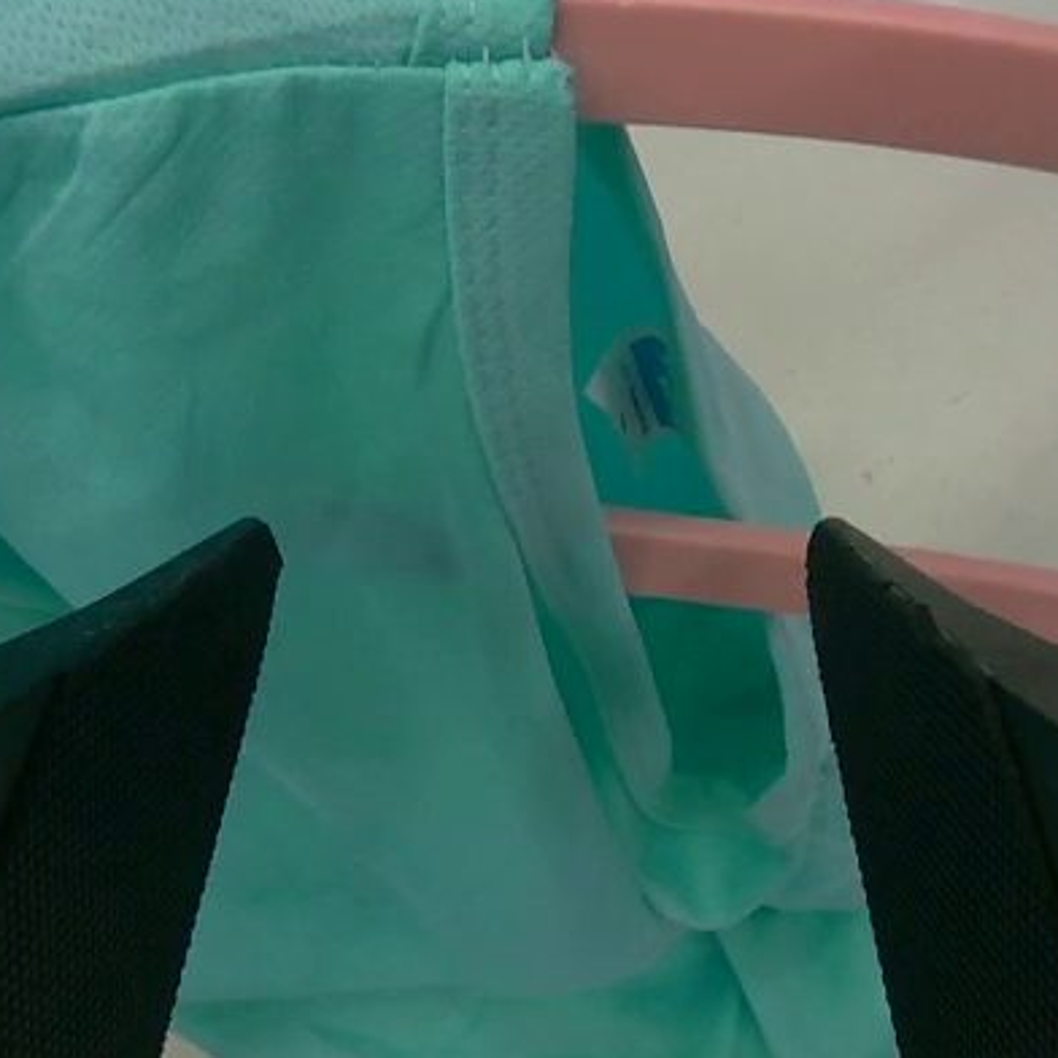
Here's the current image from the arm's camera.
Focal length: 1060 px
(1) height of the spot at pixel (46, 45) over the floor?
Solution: 39.8 cm
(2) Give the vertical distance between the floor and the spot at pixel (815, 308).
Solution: 0.0 cm
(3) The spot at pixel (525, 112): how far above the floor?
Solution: 38.8 cm
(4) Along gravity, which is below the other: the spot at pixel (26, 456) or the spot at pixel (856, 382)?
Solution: the spot at pixel (856, 382)
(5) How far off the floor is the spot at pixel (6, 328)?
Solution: 36.5 cm
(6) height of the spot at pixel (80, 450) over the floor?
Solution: 34.7 cm
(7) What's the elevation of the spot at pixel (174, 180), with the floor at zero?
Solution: 38.2 cm
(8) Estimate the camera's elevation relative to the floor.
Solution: 48.2 cm
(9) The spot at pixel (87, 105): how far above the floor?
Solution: 39.1 cm
